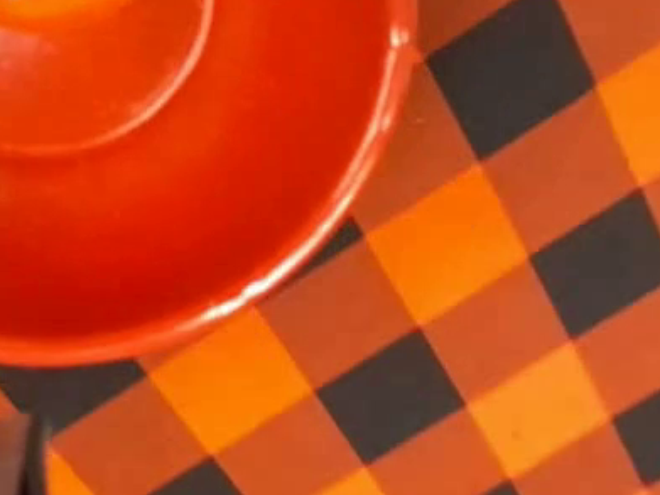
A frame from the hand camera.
the depth at the point at (645,166), in cm?
Answer: 39.4 cm.
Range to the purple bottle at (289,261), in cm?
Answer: Not in this picture.
So how far away from us is the red bowl at (80,250) in this picture, in cm?
Answer: 33.0 cm.
50 cm: is the point at (147,237) farther than that from the camera? Answer yes or no.
Answer: No.
